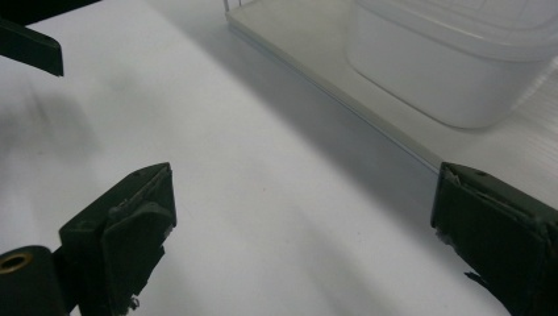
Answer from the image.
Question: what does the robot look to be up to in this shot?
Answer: The gripper is open and empty over a white surface, maybe about to reach for something, but the exact task isn't clear.

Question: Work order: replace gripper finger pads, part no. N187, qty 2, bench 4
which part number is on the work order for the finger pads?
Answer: The part number for the finger pads is N187.

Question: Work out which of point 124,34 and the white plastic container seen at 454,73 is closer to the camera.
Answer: The white plastic container seen at 454,73

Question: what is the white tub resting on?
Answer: a pale raised board or shelf

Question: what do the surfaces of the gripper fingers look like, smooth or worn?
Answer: They look worn, with ragged, frayed edges on the dark covering.

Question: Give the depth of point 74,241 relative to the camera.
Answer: 2.2 inches

